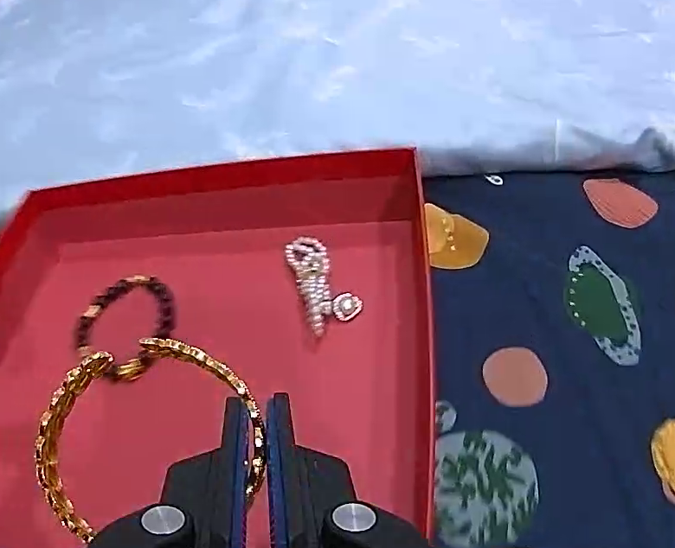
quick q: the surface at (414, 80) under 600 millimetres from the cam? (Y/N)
Y
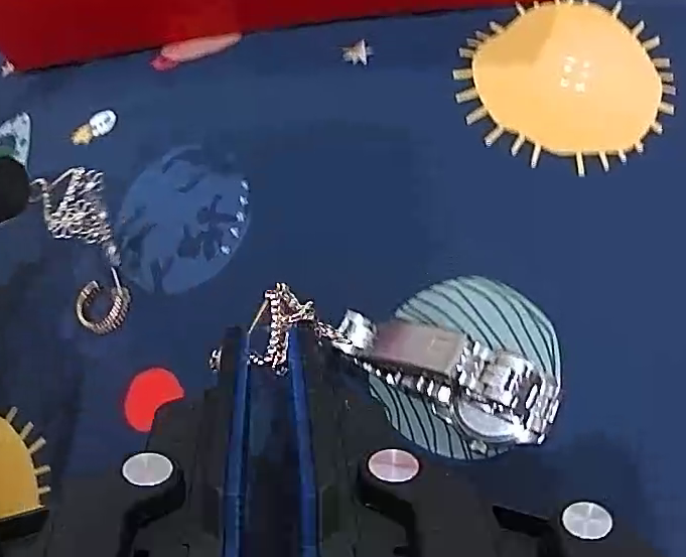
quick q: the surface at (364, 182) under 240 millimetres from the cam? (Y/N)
Y
